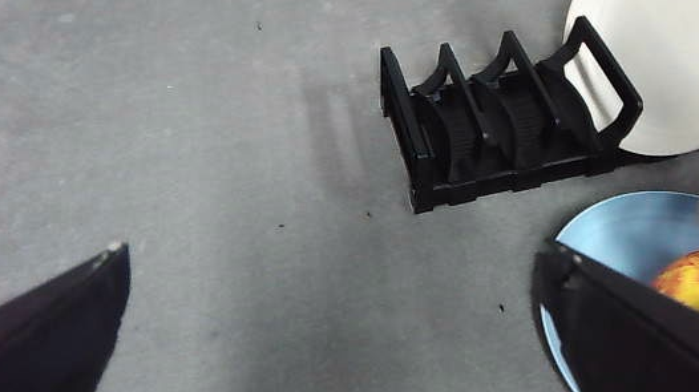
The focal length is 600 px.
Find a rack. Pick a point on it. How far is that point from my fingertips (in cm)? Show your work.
Where the fingertips would meet: pixel (336, 260), depth ≈ 13.3 cm
Rack: pixel (500, 117), depth ≈ 52.6 cm
Forward = object depth - fingertip depth = 52.6 - 13.3 = 39.3 cm
Right of the fingertips ≈ 14.2 cm
Down from the fingertips ≈ -4.6 cm
Straight-line distance = √(forward² + right² + down²) = √(39.3² + 14.2² + (-4.6)²) = 42.0 cm
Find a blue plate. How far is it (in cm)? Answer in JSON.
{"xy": [621, 231], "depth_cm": 46.5}
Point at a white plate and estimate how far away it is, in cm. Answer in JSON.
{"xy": [681, 7], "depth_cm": 48.0}
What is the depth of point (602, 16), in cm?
53.5
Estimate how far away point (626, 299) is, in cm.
10.1
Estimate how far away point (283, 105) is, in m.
0.578
